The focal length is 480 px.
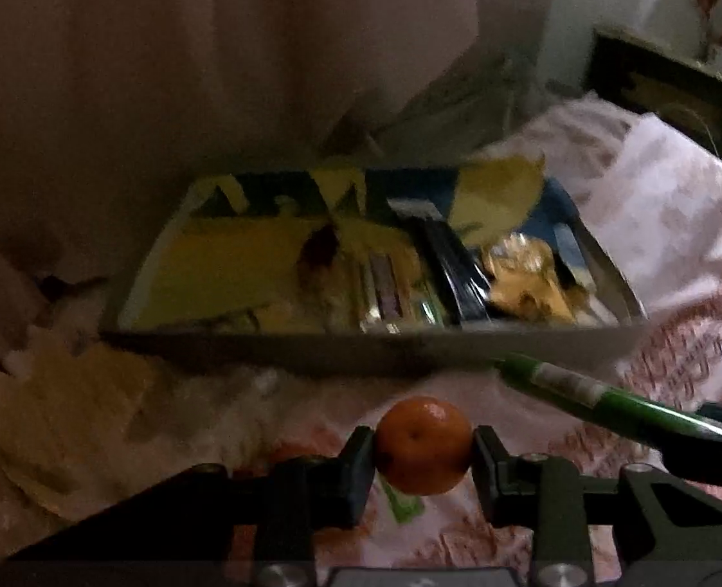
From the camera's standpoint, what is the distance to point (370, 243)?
1.300 ft

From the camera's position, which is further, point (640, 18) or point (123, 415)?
point (640, 18)

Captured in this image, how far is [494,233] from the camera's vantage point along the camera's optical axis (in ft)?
1.377

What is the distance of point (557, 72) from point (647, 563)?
0.953 meters

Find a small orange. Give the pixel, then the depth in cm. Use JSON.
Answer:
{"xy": [422, 442], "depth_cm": 14.0}

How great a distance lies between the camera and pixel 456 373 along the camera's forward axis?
0.905 feet

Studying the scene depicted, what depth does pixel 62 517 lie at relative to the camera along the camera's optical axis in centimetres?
16.8

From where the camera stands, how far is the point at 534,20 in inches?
27.04

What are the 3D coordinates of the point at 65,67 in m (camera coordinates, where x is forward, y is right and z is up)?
(0.295, -0.240, 0.181)

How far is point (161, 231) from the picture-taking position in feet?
1.237

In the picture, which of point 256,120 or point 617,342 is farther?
point 256,120

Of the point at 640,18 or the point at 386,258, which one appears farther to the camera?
the point at 640,18

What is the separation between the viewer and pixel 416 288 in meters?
0.332

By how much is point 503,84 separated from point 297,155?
38.1 centimetres

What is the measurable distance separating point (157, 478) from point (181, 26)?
1.125ft

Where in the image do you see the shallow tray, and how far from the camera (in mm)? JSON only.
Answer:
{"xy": [366, 341], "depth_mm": 264}

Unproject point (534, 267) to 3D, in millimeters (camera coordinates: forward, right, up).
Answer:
(351, 133, 21)

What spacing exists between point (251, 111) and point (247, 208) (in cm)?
9.4

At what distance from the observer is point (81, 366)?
0.764ft
